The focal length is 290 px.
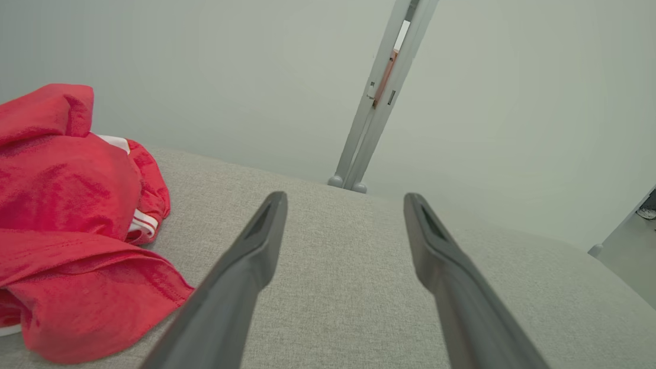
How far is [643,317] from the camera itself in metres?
0.425

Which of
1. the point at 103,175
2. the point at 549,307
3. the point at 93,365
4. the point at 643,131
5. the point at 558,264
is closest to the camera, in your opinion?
the point at 93,365

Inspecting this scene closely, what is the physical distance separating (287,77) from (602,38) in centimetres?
74.8

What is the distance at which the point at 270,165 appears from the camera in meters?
0.767

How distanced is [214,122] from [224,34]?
0.199m

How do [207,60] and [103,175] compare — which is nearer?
[103,175]

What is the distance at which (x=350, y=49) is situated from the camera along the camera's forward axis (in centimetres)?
63.7

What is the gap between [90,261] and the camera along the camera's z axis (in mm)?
180

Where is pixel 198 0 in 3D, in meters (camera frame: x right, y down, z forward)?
(-0.259, -0.368, 0.576)

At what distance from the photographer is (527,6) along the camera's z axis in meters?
0.601

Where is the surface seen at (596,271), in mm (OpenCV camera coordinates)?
(513, 167, 519)

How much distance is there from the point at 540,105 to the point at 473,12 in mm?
305

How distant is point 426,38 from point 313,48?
249 millimetres

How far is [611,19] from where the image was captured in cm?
61.7

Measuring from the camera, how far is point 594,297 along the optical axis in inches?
16.90

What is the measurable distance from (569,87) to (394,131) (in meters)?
0.455

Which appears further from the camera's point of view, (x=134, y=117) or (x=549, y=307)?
(x=134, y=117)

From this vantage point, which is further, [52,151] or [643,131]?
[643,131]

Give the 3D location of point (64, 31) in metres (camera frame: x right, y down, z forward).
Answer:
(-0.545, -0.317, 0.584)

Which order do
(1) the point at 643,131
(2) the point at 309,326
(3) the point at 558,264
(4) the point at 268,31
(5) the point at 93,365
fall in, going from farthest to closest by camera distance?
1. (1) the point at 643,131
2. (4) the point at 268,31
3. (3) the point at 558,264
4. (2) the point at 309,326
5. (5) the point at 93,365

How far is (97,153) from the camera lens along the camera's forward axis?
229 millimetres

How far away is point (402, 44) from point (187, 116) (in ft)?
1.717

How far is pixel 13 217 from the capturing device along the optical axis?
0.171 metres
